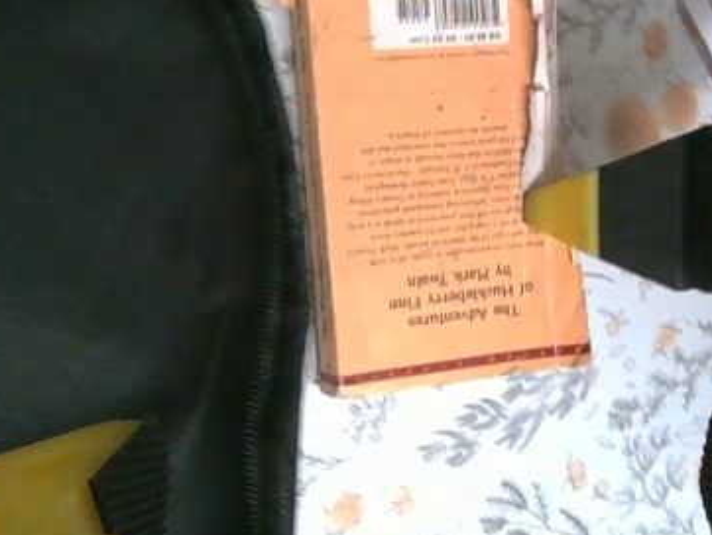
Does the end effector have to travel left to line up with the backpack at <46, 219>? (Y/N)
Y
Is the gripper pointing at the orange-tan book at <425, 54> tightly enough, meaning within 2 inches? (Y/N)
Y
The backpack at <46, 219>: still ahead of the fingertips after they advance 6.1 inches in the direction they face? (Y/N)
N
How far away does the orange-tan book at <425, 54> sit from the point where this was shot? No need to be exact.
Roughly 12 inches
